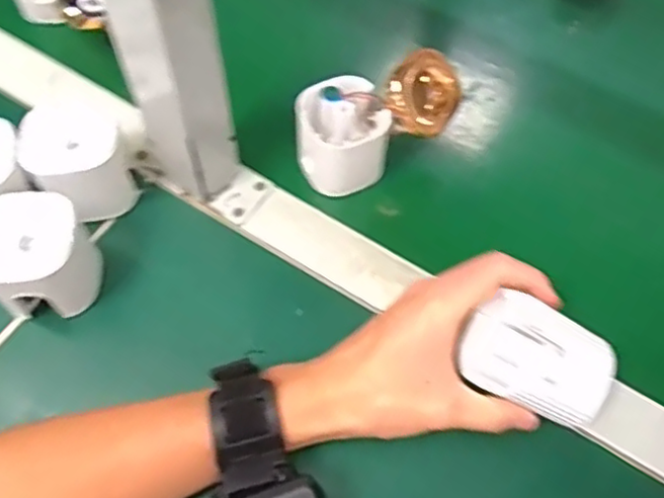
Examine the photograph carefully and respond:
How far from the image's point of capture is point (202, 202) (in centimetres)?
46.2

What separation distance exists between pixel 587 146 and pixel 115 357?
1.436 feet

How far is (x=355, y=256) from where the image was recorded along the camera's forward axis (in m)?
0.453

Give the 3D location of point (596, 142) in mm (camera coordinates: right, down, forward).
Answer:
(244, -98, 597)

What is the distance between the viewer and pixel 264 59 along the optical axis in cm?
56.1

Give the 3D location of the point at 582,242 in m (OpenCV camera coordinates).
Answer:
(0.238, -0.006, 0.622)

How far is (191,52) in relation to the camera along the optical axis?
345 millimetres

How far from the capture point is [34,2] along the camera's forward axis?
523 millimetres

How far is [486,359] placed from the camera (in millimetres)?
377

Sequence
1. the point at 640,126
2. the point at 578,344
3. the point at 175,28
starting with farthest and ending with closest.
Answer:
1. the point at 640,126
2. the point at 578,344
3. the point at 175,28

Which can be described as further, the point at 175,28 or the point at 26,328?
the point at 26,328

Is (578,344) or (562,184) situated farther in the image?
(562,184)

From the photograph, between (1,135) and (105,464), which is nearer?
(105,464)

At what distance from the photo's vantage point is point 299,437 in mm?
353

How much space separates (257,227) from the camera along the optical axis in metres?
0.455

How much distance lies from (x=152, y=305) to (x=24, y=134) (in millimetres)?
134

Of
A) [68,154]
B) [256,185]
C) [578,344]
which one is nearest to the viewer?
[578,344]

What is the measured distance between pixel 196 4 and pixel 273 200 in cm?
16.6

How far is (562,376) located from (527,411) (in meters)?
0.029

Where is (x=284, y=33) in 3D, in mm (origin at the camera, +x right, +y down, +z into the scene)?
(-41, -189, 572)

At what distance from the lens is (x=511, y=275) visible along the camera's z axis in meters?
0.361

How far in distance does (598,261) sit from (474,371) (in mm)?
310

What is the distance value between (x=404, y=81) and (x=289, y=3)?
0.210m
